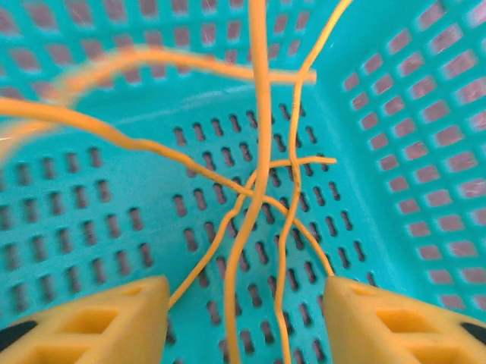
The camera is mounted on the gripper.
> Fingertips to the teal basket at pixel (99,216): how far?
6.8 centimeters.
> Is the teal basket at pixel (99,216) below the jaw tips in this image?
No.
